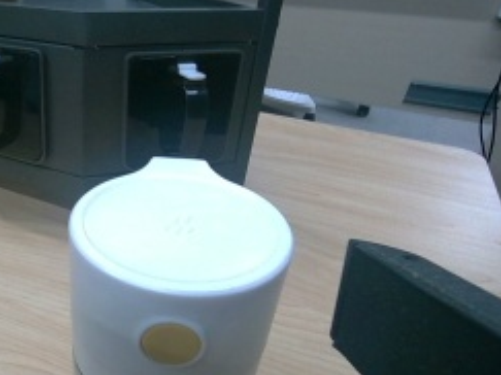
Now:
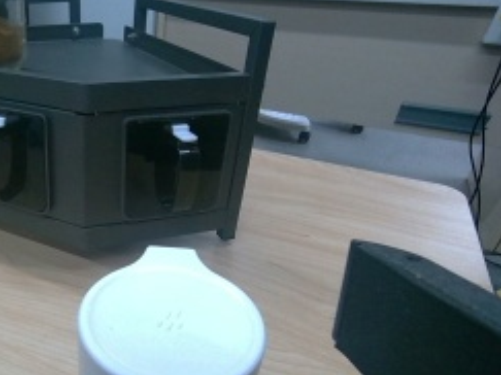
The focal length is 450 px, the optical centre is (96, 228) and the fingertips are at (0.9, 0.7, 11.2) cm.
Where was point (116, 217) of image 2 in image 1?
[117, 166]
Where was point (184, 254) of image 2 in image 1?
[194, 164]
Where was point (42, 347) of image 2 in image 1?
[35, 299]
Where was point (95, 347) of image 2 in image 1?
[90, 248]
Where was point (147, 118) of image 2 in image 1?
[151, 54]
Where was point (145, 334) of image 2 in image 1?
[150, 237]
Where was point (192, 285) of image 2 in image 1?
[204, 192]
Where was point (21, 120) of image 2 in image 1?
[16, 60]
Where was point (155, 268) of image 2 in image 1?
[161, 175]
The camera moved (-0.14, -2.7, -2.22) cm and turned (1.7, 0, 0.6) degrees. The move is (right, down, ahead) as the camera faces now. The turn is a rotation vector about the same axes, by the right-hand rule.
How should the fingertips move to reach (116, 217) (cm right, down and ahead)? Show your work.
Match in image 1: (117, 166)
Lens distortion: small
With the camera's turn undone = (117, 166) rotated by (-1.7, 0, -0.6) degrees = (116, 179)
Disparity in y = 179 − 217 = -38 px
Pixels from centre = 179 − 228 = -49 px
Depth = (focal length × move down − pixels from centre × move ahead) ÷ disparity = (450 × (-2.7) − (-49) × (-2.22)) ÷ (-38) = (-1215 − 108.78) ÷ (-38) = -1323.78 ÷ (-38) = 34.8 cm
Right of the camera = (x − centre x) × depth ÷ focal length = (116 − 96) × 34.8 ÷ 450 = 1.5 cm
Down from the camera = (y − centre y) × depth ÷ focal length = (217 − 228) × 34.8 ÷ 450 = -0.9 cm
From the fingertips = (right, down, depth) − fingertips = (1.5, -0.9, 34.8) − (0.9, 0.7, 11.2) = (0.6, -1.6, 23.6) cm
Between the fingers? no
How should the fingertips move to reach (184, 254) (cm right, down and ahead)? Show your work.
Match in image 1: (194, 164)
Lens distortion: small
With the camera's turn undone = (194, 164) rotated by (-1.7, 0, -0.6) degrees = (193, 177)
Disparity in y = 177 − 254 = -77 px
Pixels from centre = 177 − 228 = -51 px
Depth = (focal length × move down − pixels from centre × move ahead) ÷ disparity = (450 × (-2.7) − (-51) × (-2.22)) ÷ (-77) = (-1215 − 113.22) ÷ (-77) = -1328.22 ÷ (-77) = 17.2 cm
Right of the camera = (x − centre x) × depth ÷ focal length = (184 − 96) × 17.2 ÷ 450 = 3.4 cm
Down from the camera = (y − centre y) × depth ÷ focal length = (254 − 228) × 17.2 ÷ 450 = 1.0 cm
From the fingertips = (right, down, depth) − fingertips = (3.4, 1.0, 17.2) − (0.9, 0.7, 11.2) = (2.5, 0.3, 6.0) cm
Between the fingers? no
